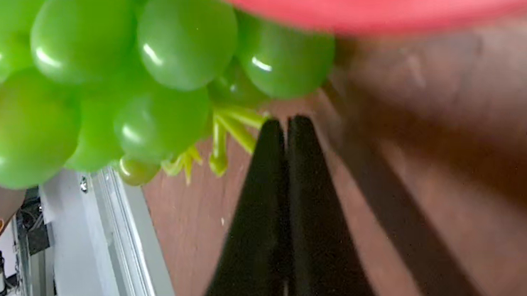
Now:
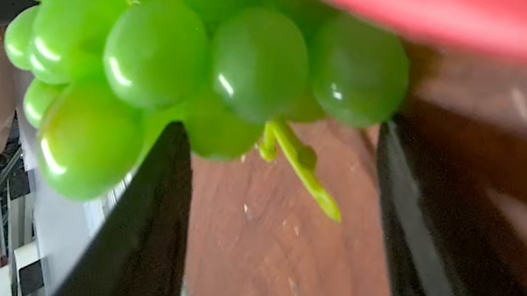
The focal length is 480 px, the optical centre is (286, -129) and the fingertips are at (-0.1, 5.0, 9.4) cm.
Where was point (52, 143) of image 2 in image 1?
out of view
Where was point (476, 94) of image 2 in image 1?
[383, 66]
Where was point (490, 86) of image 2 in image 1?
[393, 58]
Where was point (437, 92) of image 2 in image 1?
[355, 69]
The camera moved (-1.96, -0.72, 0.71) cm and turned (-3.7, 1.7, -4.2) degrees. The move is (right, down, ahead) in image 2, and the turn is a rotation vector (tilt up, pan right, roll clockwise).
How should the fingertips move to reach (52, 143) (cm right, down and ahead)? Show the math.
Match in image 1: out of view, so can't triangulate
Depth by eye ≈ 8.4 cm
Right of the camera ≈ -4.1 cm
Down from the camera ≈ 4.5 cm
From the fingertips = (right, down, depth) - fingertips = (-4.1, 4.5, 8.4) - (-0.1, 5.0, 9.4) = (-4.0, -0.5, -1.0) cm
Would the fingertips close on that exact spot? maybe
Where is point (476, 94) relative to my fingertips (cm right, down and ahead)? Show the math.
Match in image 1: (383, 66)
Lens distortion: small
With the camera's turn undone = (383, 66) rotated by (3.7, -1.7, 4.2) degrees = (353, 36)
Shift in x = 353 - 476 = -123 px
Pixels from centre = 353 - 286 = 67 px
Depth = (focal length × move right - pixels from centre × move ahead) / shift = (480 × (-1.96) - 67 × 0.71) / (-123) = (-940.8 - 47.57) / (-123) = -988.37 / (-123) = 8.0 cm
Right of the camera ≈ 3.2 cm
Down from the camera ≈ 3.5 cm
From the fingertips = (right, down, depth) - fingertips = (3.2, 3.5, 8.0) - (-0.1, 5.0, 9.4) = (3.3, -1.5, -1.4) cm
Would the fingertips close on that exact spot? no
